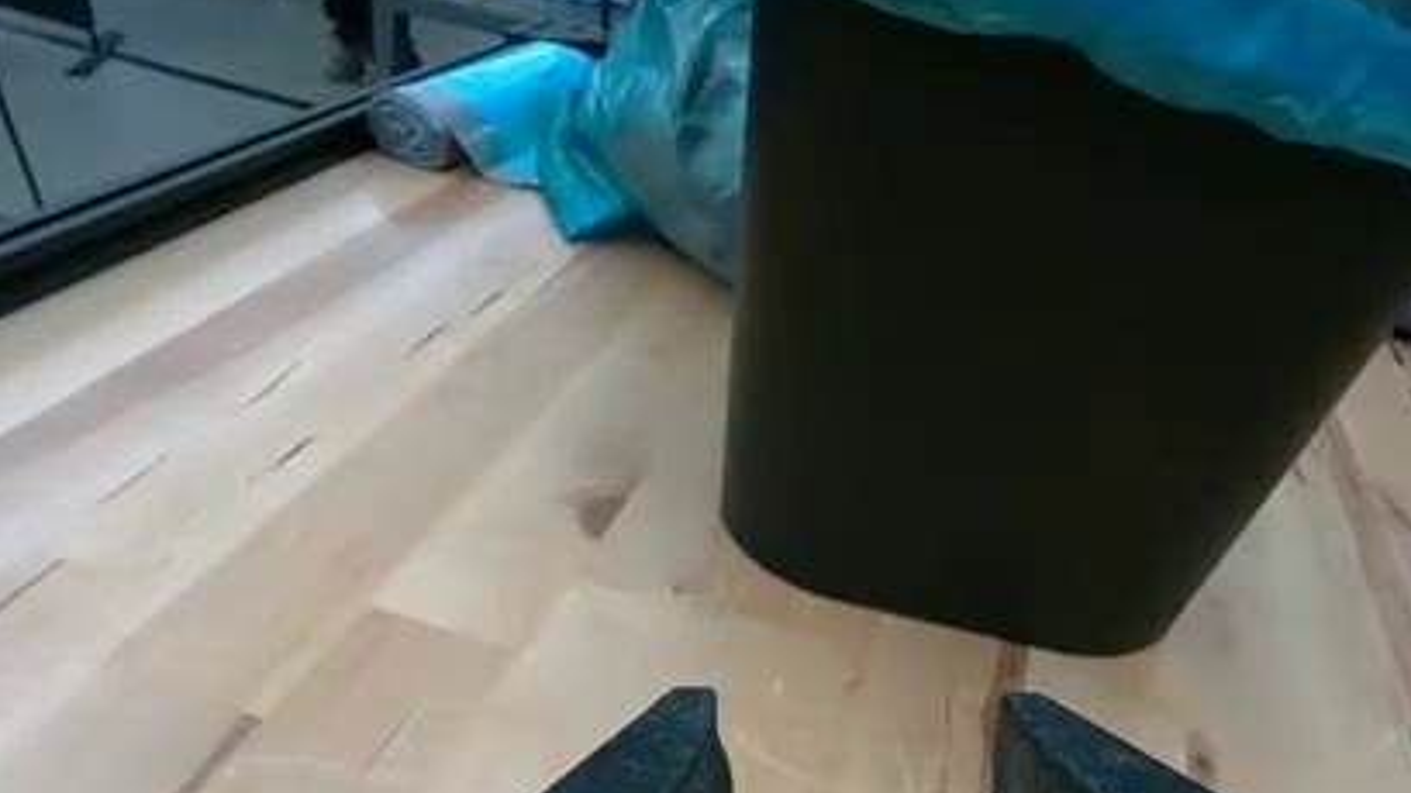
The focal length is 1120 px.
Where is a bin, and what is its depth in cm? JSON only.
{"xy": [1078, 287], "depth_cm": 25.8}
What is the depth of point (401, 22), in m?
2.153
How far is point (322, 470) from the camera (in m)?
0.324
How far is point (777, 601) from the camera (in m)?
0.312
